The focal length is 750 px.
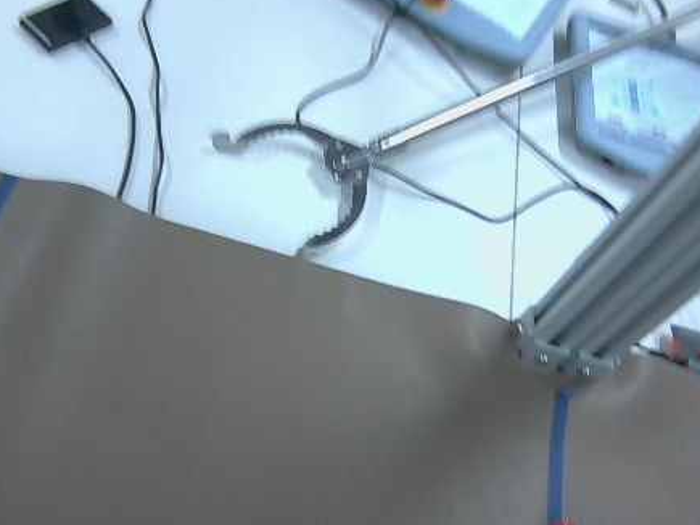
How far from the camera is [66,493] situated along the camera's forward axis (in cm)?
40.6

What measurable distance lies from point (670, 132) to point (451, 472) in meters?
0.547

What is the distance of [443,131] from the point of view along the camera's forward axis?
2.588 ft

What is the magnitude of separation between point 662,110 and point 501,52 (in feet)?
0.655

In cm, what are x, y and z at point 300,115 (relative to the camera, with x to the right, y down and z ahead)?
(-5.0, -14.7, 74.8)

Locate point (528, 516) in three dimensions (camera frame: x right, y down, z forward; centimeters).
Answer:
(11.2, 15.9, 46.6)

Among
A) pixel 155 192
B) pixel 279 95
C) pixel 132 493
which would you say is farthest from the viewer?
pixel 279 95

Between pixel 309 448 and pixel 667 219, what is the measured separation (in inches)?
9.58

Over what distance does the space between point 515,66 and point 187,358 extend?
0.578 meters

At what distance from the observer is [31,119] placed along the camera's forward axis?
2.172ft

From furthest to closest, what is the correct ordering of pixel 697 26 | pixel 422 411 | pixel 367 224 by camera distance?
pixel 697 26
pixel 367 224
pixel 422 411

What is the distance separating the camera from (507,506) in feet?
1.529

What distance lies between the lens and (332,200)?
0.698 meters

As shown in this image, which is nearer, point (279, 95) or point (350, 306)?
point (350, 306)

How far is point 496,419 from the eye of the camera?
0.497 metres

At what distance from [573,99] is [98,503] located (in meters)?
0.660

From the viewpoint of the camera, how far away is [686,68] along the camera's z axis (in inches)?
35.89

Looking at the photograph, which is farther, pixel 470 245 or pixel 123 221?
pixel 470 245

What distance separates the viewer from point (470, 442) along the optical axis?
484 mm

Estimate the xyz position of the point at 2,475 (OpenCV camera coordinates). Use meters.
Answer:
(-0.188, 0.115, 0.403)

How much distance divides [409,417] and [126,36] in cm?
49.3

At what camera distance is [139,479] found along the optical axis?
1.377 feet
